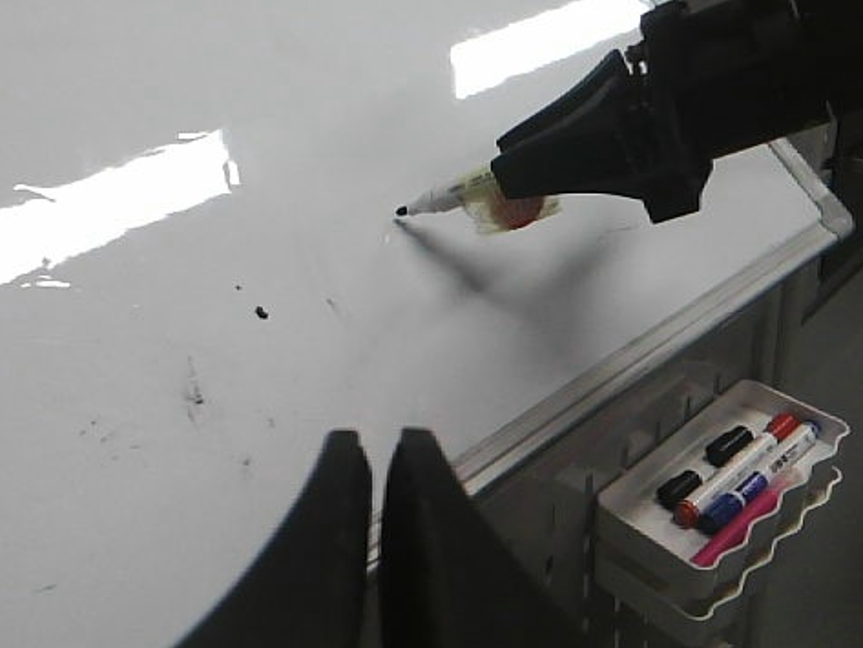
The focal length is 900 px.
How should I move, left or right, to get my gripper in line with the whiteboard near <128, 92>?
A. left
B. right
A.
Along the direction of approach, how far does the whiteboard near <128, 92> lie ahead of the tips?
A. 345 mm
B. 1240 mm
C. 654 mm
A.
